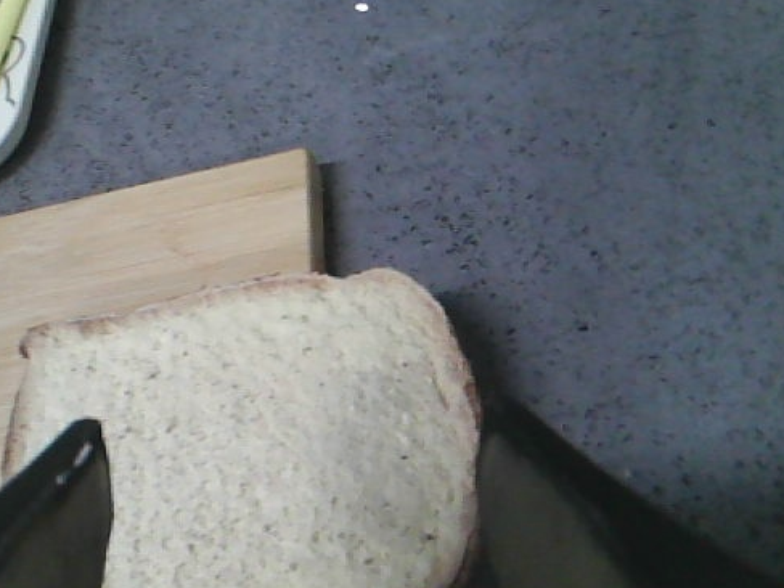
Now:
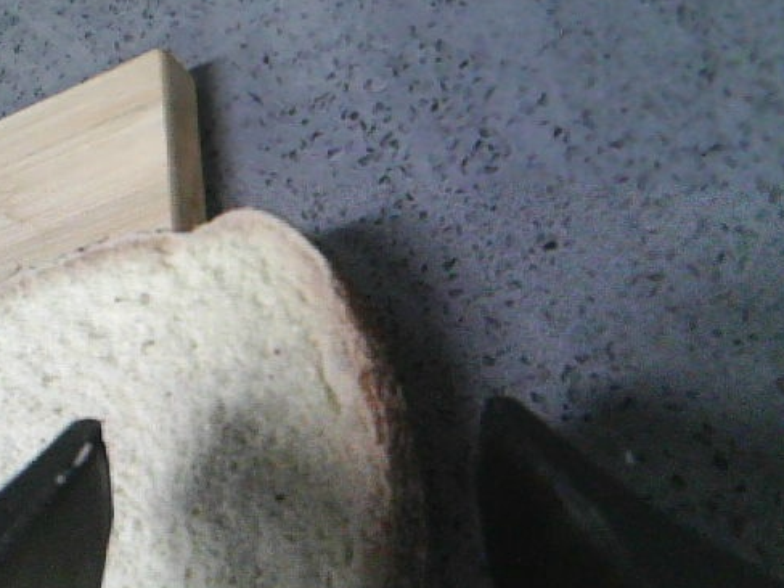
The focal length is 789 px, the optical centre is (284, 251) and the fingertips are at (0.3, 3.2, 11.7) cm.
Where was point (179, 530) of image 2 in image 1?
[327, 473]
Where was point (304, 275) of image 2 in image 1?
[427, 317]
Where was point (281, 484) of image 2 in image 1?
[404, 449]
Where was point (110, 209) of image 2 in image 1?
[258, 256]
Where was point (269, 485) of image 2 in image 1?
[396, 449]
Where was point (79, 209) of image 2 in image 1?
[233, 253]
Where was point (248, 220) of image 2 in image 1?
[387, 276]
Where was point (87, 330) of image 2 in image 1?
[259, 334]
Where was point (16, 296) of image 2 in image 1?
[202, 305]
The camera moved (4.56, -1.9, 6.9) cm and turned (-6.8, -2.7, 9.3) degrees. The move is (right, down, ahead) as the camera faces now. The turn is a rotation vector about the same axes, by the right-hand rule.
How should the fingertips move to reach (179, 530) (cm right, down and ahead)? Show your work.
Same point in image 1: (327, 473)
Lens distortion: small
With the camera's turn undone = (327, 473) rotated by (6.8, 2.7, -9.3) degrees = (390, 363)
Disparity in x = 390 - 179 = 211 px
Pixels from centre = 390 - 284 = 106 px
Depth = (focal length · move right - pixels from centre · move ahead) / disparity = (789 · 4.56 - 106 · 6.9) / 211 = (3597.84 - 731.4) / 211 = 2866.44 / 211 = 13.6 cm
Right of the camera = (x - centre x) · depth / focal length = (179 - 284) · 13.6 / 789 = -1.8 cm
Down from the camera = (y - centre y) · depth / focal length = (530 - 251) · 13.6 / 789 = 4.8 cm
From the fingertips = (right, down, depth) - fingertips = (-1.8, 4.8, 13.6) - (0.3, 3.2, 11.7) = (-2.1, 1.6, 1.9) cm
Between the fingers? no
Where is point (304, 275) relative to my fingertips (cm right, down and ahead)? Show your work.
Same point in image 1: (427, 317)
Lens distortion: small
With the camera's turn undone = (427, 317) rotated by (6.8, 2.7, -9.3) degrees = (467, 197)
Disparity in x = 467 - 304 = 163 px
Pixels from centre = 467 - 284 = 183 px
Depth = (focal length · move right - pixels from centre · move ahead) / disparity = (789 · 4.56 - 183 · 6.9) / 163 = (3597.84 - 1262.7) / 163 = 2335.14 / 163 = 14.3 cm
Right of the camera = (x - centre x) · depth / focal length = (304 - 284) · 14.3 / 789 = 0.4 cm
Down from the camera = (y - centre y) · depth / focal length = (275 - 251) · 14.3 / 789 = 0.4 cm
From the fingertips = (right, down, depth) - fingertips = (0.4, 0.4, 14.3) - (0.3, 3.2, 11.7) = (0.1, -2.8, 2.6) cm
Between the fingers? no
